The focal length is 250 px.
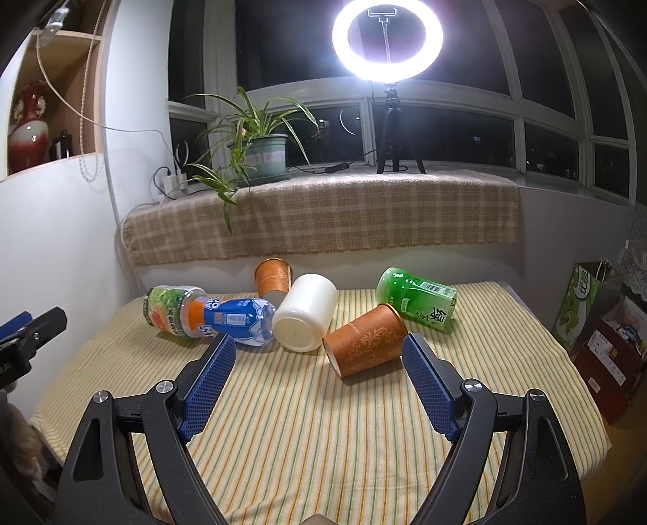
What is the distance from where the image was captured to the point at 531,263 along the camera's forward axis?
446 millimetres

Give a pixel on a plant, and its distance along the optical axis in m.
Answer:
(259, 150), 0.523 m

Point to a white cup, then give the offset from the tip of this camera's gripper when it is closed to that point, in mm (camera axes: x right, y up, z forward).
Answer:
(305, 317), offset (-17, -23, 167)

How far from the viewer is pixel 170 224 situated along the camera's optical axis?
48.5 centimetres

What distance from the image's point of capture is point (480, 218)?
416 mm

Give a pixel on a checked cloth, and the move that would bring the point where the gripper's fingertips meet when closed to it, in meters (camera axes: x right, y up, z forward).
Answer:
[323, 214], offset (0.008, 0.135, 0.320)

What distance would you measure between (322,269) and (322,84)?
99.1 centimetres

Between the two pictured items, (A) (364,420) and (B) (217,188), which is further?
(B) (217,188)

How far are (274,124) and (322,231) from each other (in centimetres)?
30.2

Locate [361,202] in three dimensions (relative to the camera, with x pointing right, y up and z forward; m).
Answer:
(0.077, 0.118, 0.434)

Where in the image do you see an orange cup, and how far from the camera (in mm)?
(366, 343), 257 mm

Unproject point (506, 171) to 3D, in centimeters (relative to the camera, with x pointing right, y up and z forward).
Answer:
(104.2, 53.9, 101.2)

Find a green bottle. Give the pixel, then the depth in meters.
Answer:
(417,298), 0.332 meters

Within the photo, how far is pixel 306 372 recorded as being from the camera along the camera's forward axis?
290 mm

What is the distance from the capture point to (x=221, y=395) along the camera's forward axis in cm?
25.9

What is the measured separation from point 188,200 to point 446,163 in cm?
117.5

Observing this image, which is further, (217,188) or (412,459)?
(217,188)

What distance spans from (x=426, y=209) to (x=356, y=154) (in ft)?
2.702

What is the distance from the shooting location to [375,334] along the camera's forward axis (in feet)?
0.857

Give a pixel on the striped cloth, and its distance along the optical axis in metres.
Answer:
(323, 436), 0.206 metres

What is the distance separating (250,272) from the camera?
51.8cm

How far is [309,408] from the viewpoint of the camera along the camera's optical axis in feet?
0.787

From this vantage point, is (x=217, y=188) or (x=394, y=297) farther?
(x=217, y=188)
